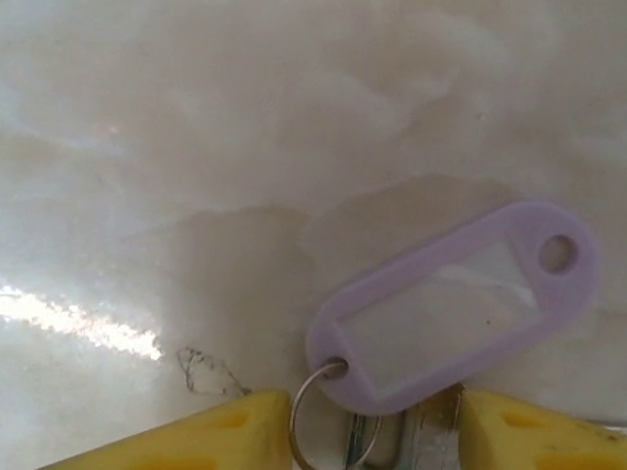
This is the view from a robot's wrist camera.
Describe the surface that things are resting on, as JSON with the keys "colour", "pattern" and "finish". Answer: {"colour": "cream-beige", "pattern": "marbled", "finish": "glossy"}
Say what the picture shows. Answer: A light purple plastic tag with a clear window and a metal ring lies on a shiny marbled surface, with two yellow gripper fingers and some metallic objects at the bottom edge.
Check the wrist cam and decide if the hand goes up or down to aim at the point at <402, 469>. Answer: down
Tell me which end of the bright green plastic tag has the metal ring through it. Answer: The tag is actually light purple, not green, and the ring goes through its lower-left end.
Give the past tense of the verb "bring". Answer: Brought
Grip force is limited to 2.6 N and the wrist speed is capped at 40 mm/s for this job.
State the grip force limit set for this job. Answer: The grip force limit is 2.6 N.
